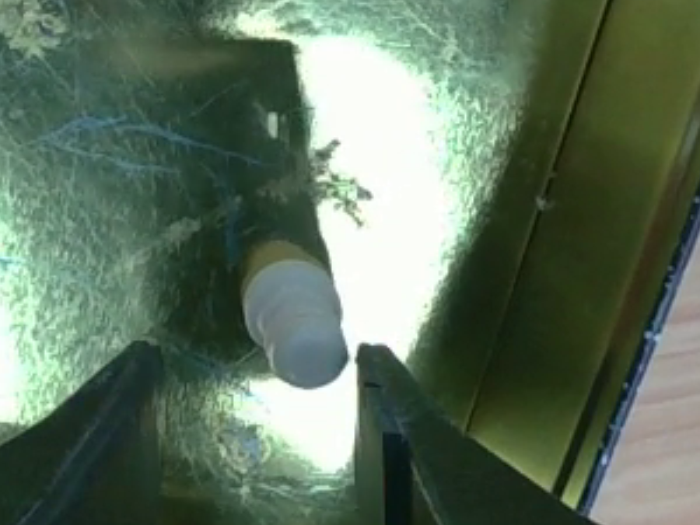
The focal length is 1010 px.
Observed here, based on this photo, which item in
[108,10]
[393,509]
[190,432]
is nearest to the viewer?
[393,509]

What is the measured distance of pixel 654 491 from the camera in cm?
20.0

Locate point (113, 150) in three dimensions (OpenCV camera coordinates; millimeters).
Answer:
(-39, -18, 163)

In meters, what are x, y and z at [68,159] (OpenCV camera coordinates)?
(-0.046, -0.017, 0.163)

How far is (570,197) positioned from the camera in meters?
0.17

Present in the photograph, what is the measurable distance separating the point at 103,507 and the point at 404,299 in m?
0.09

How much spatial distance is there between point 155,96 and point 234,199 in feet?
0.07

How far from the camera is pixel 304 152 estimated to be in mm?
167

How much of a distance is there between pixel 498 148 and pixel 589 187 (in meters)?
0.02

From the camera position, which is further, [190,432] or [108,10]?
[190,432]

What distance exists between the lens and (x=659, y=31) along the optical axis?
0.485 feet

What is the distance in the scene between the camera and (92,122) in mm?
161

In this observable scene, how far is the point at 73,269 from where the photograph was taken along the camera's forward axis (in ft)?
0.55

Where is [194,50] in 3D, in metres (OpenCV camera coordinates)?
(-0.025, -0.034, 0.160)

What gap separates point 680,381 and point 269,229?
8.5 centimetres

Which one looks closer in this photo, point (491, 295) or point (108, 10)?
point (108, 10)

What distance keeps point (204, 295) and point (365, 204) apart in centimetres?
3.2

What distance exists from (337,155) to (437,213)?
0.02 meters

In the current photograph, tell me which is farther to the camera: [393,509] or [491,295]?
[491,295]

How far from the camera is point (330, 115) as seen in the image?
166 millimetres

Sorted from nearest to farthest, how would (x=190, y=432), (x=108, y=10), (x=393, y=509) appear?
(x=393, y=509)
(x=108, y=10)
(x=190, y=432)

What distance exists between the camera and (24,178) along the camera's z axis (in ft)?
0.53

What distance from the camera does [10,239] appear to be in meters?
0.17
